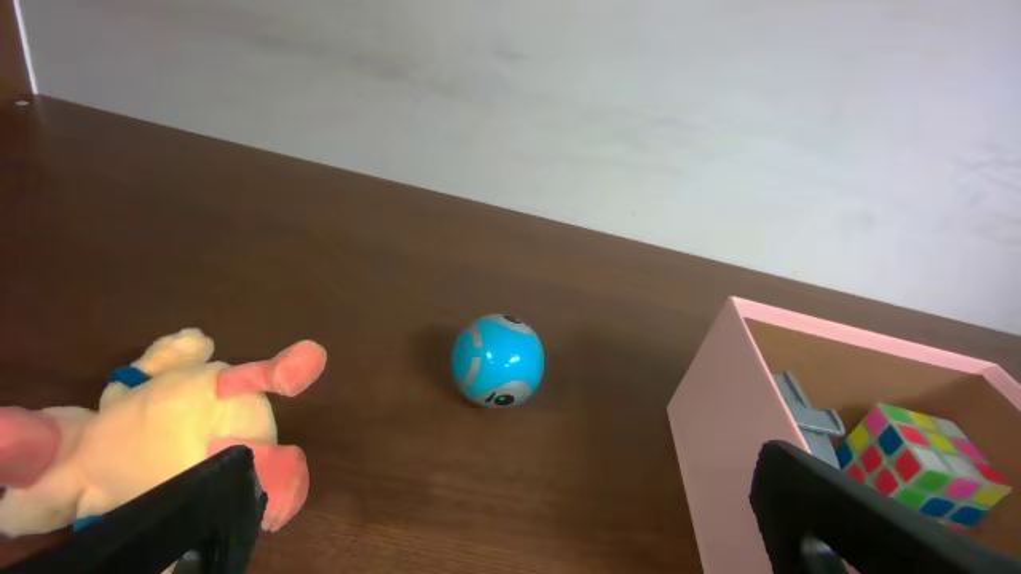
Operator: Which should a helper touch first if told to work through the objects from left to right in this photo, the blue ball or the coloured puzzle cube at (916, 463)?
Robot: the blue ball
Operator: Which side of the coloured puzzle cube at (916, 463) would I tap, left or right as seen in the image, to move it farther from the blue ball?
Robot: left
